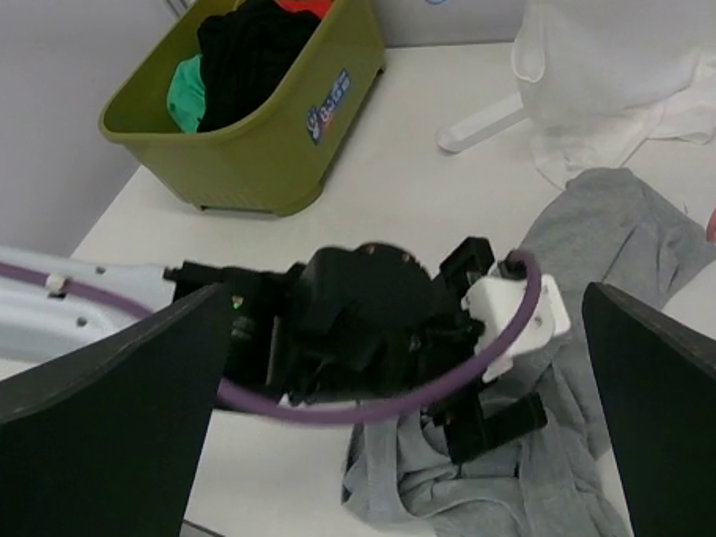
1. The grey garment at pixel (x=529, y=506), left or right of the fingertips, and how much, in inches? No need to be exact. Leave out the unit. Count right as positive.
4
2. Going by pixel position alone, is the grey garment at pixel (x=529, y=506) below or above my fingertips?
below
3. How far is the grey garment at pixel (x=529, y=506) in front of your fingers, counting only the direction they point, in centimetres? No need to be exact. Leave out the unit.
5
